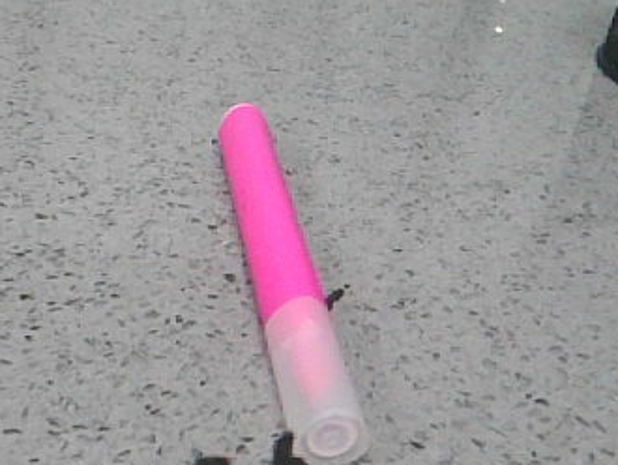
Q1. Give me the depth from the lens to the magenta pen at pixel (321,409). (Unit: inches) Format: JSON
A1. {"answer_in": 7.3}

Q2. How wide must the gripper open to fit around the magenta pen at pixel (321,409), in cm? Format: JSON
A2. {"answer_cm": 1.4}

